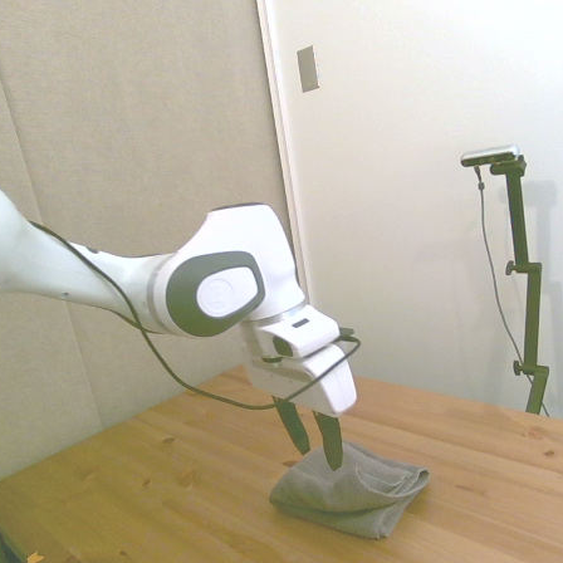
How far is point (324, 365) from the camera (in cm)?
55.2
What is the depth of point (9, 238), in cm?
40.9
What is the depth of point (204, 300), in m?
0.501
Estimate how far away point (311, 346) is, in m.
0.548
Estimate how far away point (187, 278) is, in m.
0.495
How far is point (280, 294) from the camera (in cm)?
57.7
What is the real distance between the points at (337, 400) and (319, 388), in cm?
2.6
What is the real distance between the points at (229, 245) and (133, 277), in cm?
12.5
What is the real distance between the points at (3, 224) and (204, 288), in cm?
17.5
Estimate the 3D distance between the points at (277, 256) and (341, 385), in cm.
16.2
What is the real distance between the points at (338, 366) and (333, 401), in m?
0.039
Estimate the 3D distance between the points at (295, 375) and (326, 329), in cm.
7.8
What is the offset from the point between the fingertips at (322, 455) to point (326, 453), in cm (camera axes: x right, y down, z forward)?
0.6, -1.4, -3.6
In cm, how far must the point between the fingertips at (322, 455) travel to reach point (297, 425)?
5.2
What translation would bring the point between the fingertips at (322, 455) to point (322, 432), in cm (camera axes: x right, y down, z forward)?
0.1, -4.4, -5.0
